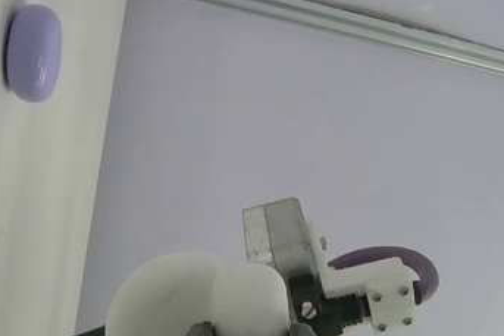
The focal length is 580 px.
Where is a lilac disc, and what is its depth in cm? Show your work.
Location: (34, 43)
Edges: (33, 5), (33, 101)
Apparent size = 101 − 5 = 96 px
True size ≈ 4.7 cm
Depth = focal length × true size / apparent size = 580 × 4.7 / 96 = 28.4 cm
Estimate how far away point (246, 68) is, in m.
0.899
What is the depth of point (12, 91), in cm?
30.5
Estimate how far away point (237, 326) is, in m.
0.140
